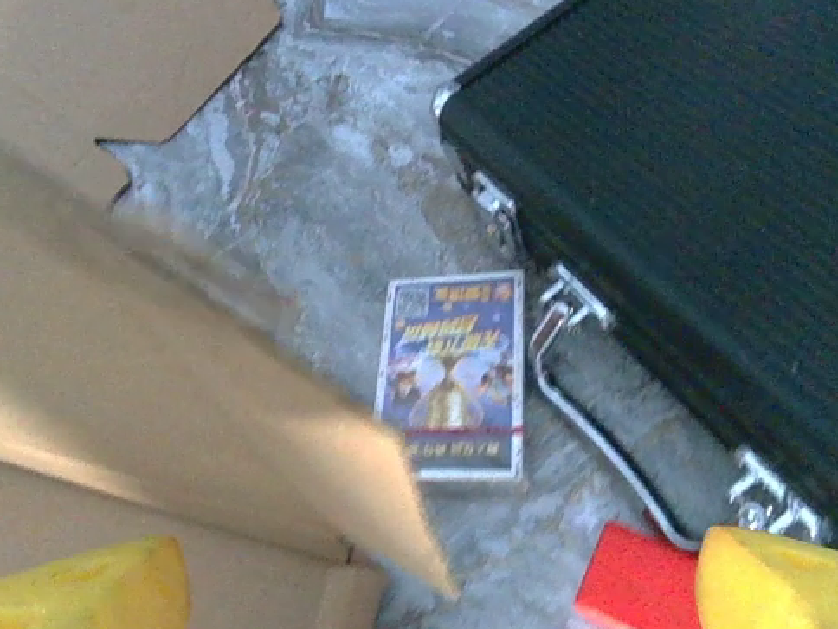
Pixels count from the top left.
Please provide the camera-relative position of the small printed card as an (x, y, z) triple in centimetres, using the convention x right, y up, z backward.
(0.8, -1.9, -27.4)
